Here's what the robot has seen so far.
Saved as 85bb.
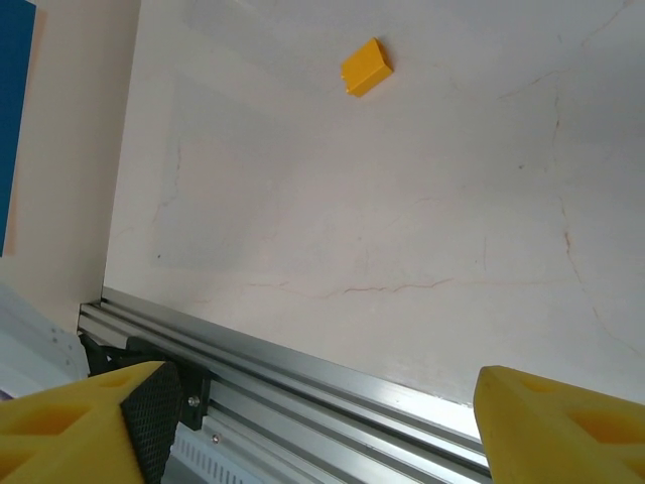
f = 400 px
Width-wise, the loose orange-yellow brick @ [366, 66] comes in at four centimetres.
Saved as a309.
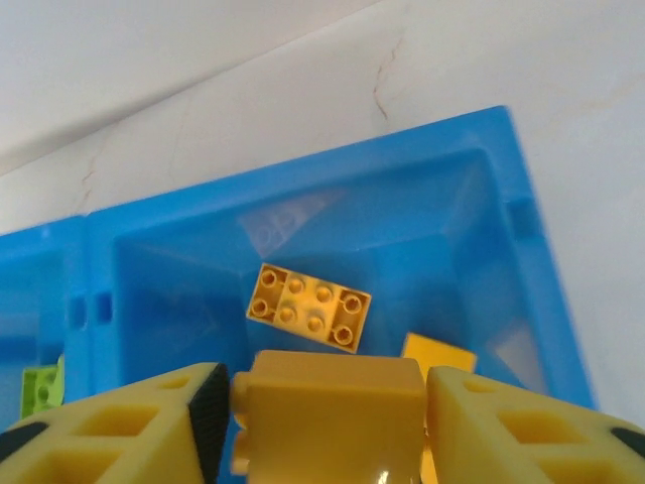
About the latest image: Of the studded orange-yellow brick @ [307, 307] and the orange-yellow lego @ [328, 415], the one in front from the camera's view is the orange-yellow lego.
